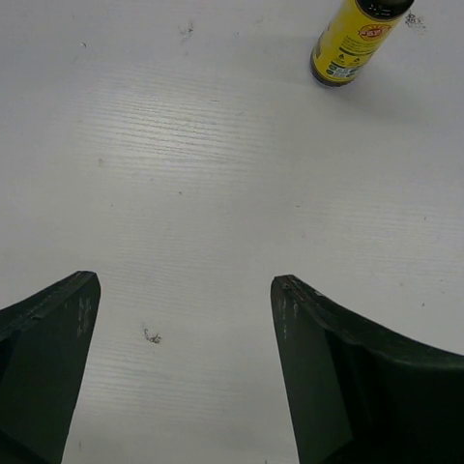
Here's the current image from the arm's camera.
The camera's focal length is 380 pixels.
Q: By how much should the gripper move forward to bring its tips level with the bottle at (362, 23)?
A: 175 mm.
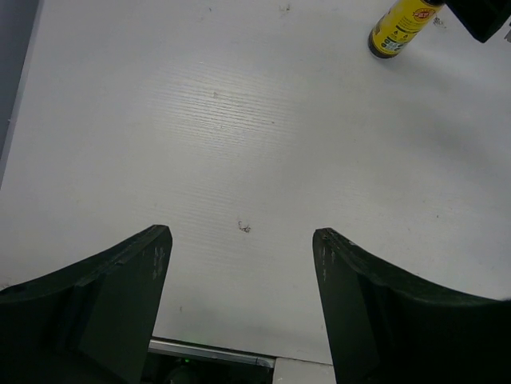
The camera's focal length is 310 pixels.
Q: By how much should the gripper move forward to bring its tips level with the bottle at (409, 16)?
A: 253 mm.
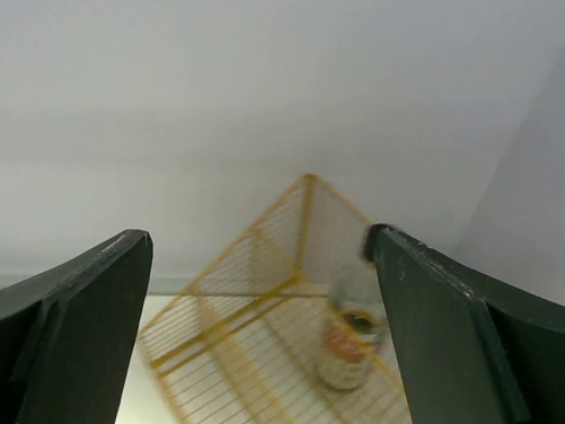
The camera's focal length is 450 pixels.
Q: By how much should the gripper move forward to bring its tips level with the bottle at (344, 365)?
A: 63 mm.
